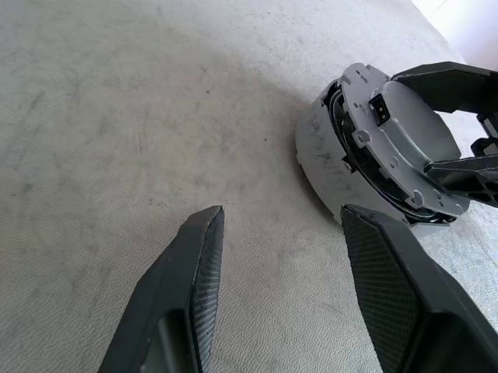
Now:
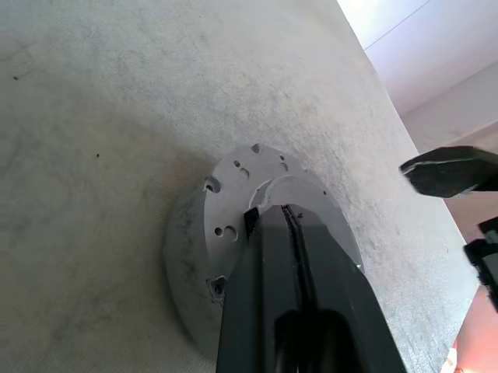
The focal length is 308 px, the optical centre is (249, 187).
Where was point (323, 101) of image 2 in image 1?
hidden
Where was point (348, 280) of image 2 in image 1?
on the gripper
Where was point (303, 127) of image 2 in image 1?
hidden
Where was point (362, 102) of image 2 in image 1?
hidden
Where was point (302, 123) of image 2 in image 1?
hidden
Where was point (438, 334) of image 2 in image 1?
out of view
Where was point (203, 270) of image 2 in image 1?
moved
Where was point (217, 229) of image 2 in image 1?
on the gripper
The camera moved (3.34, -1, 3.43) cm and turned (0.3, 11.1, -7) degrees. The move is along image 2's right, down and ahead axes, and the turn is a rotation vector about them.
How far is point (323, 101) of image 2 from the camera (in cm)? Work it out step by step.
Match in image 1: hidden, so can't triangulate
Estimated depth ≈ 26.6 cm
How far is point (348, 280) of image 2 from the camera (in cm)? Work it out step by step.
Match in image 1: it moves with the camera, so can't triangulate
Estimated depth ≈ 6.5 cm
